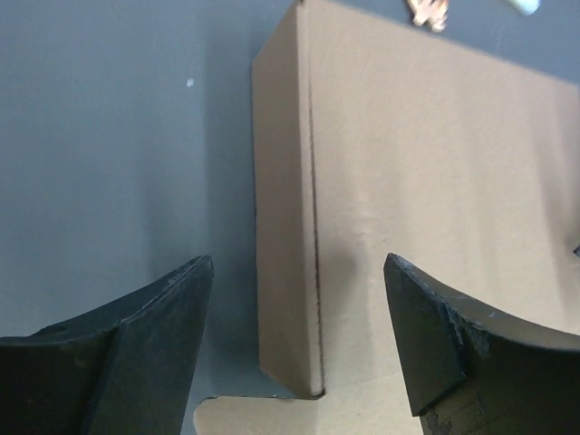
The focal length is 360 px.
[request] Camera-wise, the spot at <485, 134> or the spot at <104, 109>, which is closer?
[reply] I'd say the spot at <104, 109>.
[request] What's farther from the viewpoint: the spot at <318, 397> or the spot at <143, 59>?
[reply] The spot at <143, 59>, I'd say.
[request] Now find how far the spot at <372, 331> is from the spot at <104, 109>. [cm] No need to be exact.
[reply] About 17 cm, straight-line.
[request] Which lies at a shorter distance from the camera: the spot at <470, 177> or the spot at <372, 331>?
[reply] It looks like the spot at <372, 331> is nearer.
